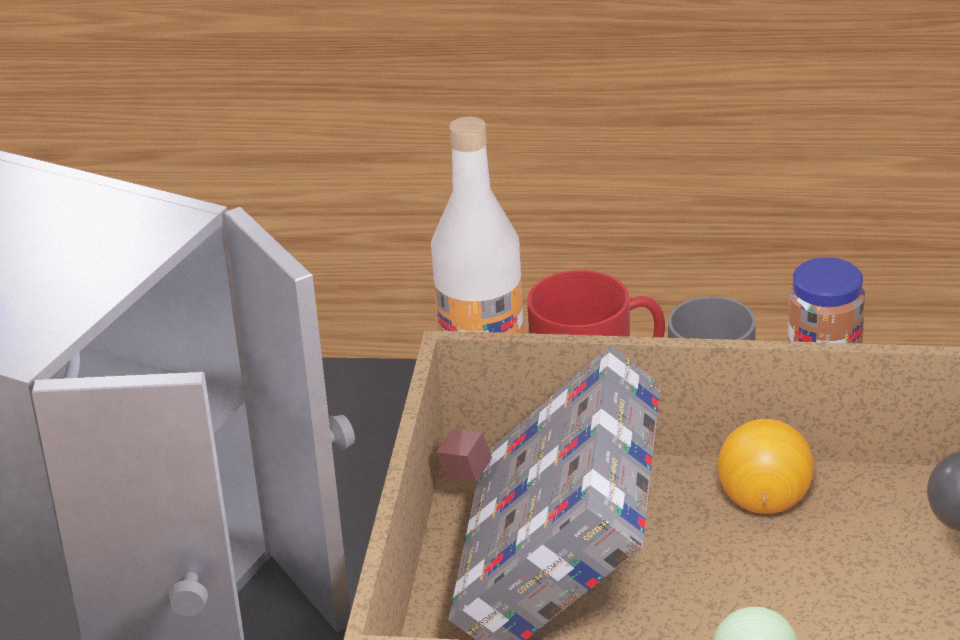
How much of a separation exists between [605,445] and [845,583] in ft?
0.802

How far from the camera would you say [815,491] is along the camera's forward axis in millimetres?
1953

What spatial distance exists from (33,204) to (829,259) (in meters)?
0.711

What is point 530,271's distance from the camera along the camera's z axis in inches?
142.54

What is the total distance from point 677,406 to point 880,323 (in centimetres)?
154.1

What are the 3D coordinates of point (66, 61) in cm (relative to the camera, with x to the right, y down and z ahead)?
(-77.8, -48.6, 429.7)

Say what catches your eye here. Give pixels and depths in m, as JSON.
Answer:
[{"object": "box", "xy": [559, 502], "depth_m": 1.752}]

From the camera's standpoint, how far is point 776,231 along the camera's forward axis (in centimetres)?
367.9

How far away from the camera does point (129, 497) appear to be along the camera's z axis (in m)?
1.603

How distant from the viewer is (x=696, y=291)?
11.643 feet

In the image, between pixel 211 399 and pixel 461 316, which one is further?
pixel 461 316

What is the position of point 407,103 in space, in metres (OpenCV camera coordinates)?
(-0.130, -0.388, 4.093)

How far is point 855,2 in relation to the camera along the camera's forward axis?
4.324 meters

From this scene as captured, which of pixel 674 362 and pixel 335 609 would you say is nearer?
pixel 335 609

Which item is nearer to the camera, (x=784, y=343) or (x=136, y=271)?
(x=136, y=271)

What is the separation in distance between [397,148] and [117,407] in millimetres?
2433

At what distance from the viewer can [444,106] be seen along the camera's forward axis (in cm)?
407.7

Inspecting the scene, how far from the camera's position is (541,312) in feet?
6.781
